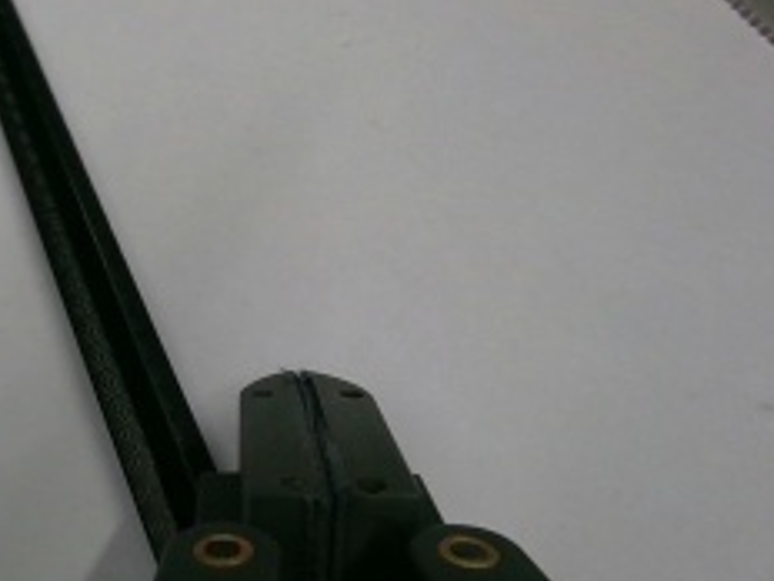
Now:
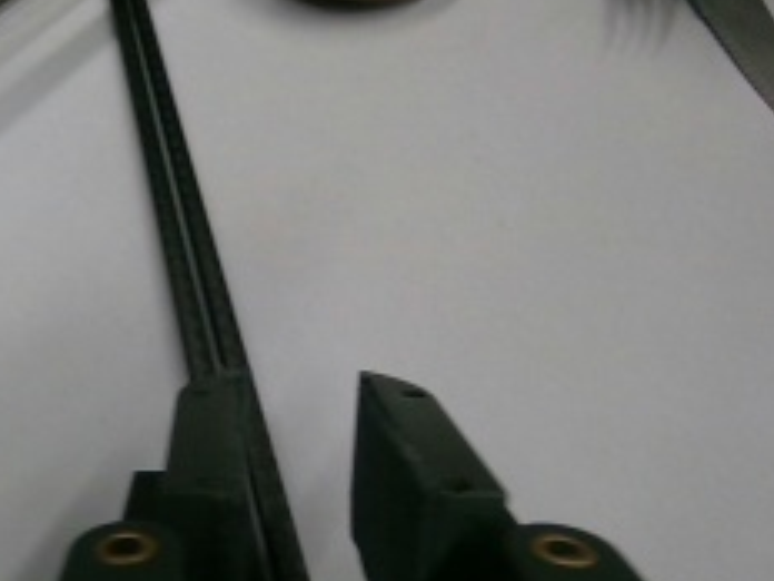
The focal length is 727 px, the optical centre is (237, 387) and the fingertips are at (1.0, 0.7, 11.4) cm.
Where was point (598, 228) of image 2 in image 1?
[491, 123]
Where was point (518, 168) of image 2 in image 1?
[398, 54]
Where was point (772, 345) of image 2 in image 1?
[688, 252]
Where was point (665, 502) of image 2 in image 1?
[563, 450]
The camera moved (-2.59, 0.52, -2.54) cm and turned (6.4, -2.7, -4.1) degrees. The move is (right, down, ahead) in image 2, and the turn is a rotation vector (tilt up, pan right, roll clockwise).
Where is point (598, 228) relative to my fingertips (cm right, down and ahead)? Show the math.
In image 1: (491, 123)
Lens distortion: small
Without the rotation = (491, 123) rotated by (-6.4, 2.7, 4.1) degrees = (536, 227)
Shift in x = 536 - 598 = -62 px
Pixels from centre = 536 - 237 = 299 px
Depth = (focal length * move right - pixels from centre * move ahead) / shift = (727 * (-2.59) - 299 * (-2.54)) / (-62) = (-1882.93 - (-759.46)) / (-62) = -1123.47 / (-62) = 18.1 cm
Right of the camera = (x - centre x) * depth / focal length = (598 - 237) * 18.1 / 727 = 9.0 cm
Down from the camera = (y - centre y) * depth / focal length = (228 - 387) * 18.1 / 727 = -4.0 cm
Offset = (right, down, depth) - fingertips = (9.0, -4.0, 18.1) - (1.0, 0.7, 11.4) = (8.0, -4.7, 6.7) cm
Is that point where the fingertips would close? no
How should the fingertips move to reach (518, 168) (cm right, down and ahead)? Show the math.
In image 1: (398, 54)
Lens distortion: small
Without the rotation = (398, 54) rotated by (-6.4, 2.7, 4.1) degrees = (447, 157)
Shift in x = 447 - 518 = -71 px
Pixels from centre = 447 - 237 = 210 px
Depth = (focal length * move right - pixels from centre * move ahead) / shift = (727 * (-2.59) - 210 * (-2.54)) / (-71) = (-1882.93 - (-533.4)) / (-71) = -1349.53 / (-71) = 19.0 cm
Right of the camera = (x - centre x) * depth / focal length = (518 - 237) * 19.0 / 727 = 7.3 cm
Down from the camera = (y - centre y) * depth / focal length = (168 - 387) * 19.0 / 727 = -5.7 cm
Offset = (right, down, depth) - fingertips = (7.3, -5.7, 19.0) - (1.0, 0.7, 11.4) = (6.3, -6.4, 7.6) cm
Is that point where the fingertips would close? no
